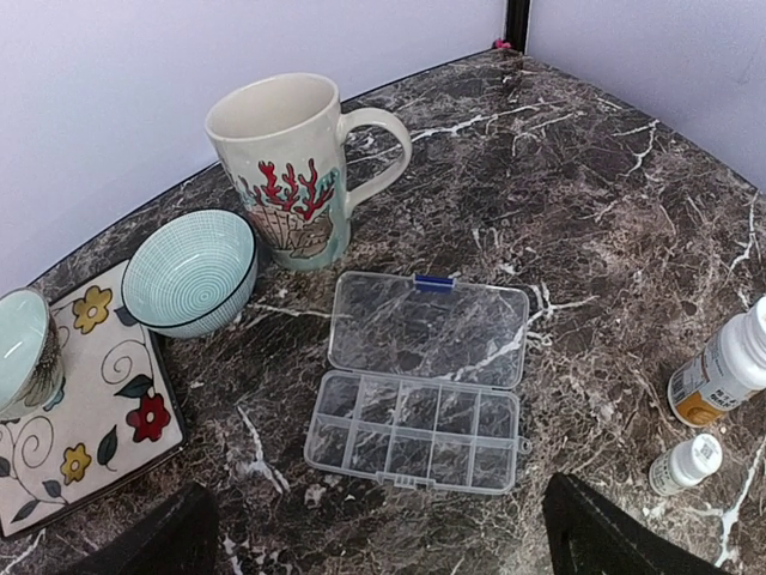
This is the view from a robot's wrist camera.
### Would the lens need a longer focus distance for the floral tile at pixel column 113, row 424 than for the white bottle at pixel column 695, row 458?
[1] no
[2] yes
2

### If every pixel's x is replaced by image width minus x, does the white bottle at pixel column 695, row 458 then sit to the right or left of the mug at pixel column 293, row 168?
[1] left
[2] right
1

### Rejecting the object shown lower in the frame, which of the mug or the floral tile at pixel column 113, row 424 would be chosen?
[1] the mug
[2] the floral tile
1

### If you guide a person sharing the camera's view toward the white bottle at pixel column 695, row 458 by clock directions, with 12 straight ahead, is it closer to 3 o'clock or 9 o'clock?
[1] 9 o'clock
[2] 3 o'clock
2

### Going to the floral tile at pixel column 113, row 424 after the mug, would the gripper head left or right?
[1] right
[2] left
2

### To push the floral tile at pixel column 113, row 424 out of the shot without it ever being centred, should the camera turn right or left?
[1] right
[2] left
1

